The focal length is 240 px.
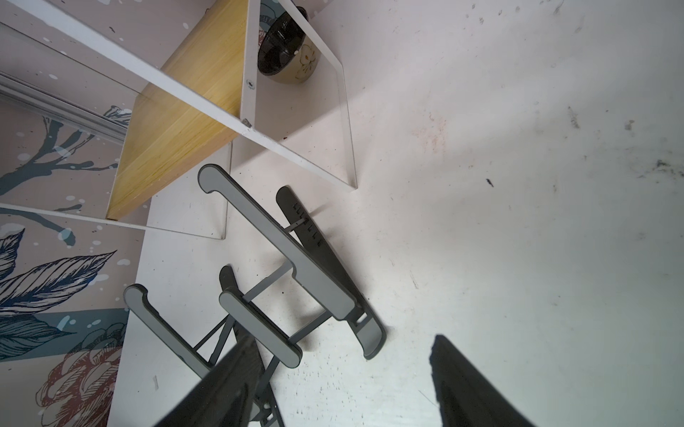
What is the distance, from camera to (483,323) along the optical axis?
205mm

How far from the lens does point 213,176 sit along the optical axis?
0.239 meters

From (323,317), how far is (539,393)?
0.187 metres

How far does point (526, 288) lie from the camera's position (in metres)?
0.196

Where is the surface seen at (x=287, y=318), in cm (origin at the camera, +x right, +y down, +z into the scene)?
(-7.1, 13.2, 31.9)

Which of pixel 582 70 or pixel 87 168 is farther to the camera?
pixel 87 168

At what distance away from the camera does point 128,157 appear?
32.1 centimetres

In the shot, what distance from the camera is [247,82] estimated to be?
193mm

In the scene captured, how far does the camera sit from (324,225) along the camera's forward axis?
32.3cm

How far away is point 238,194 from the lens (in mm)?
235

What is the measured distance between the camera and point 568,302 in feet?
0.594

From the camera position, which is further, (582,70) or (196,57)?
(196,57)

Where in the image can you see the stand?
[285,269]

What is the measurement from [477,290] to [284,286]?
0.774 ft

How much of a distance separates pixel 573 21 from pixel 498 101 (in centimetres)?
8.8

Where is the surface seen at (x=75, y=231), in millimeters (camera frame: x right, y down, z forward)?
(-653, 45, 588)

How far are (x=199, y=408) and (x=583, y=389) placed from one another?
9.51 inches
